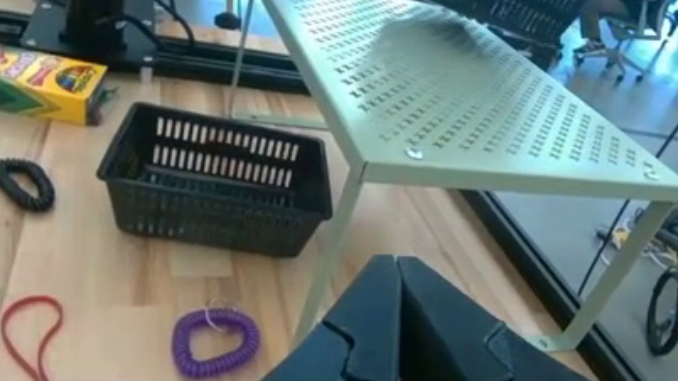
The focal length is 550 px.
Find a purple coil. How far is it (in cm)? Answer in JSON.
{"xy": [196, 368], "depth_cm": 30.4}
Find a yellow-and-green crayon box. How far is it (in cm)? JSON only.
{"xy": [24, 81], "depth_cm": 45.9}
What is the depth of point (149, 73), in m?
0.573
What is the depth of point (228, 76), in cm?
62.5
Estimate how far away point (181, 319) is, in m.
0.330
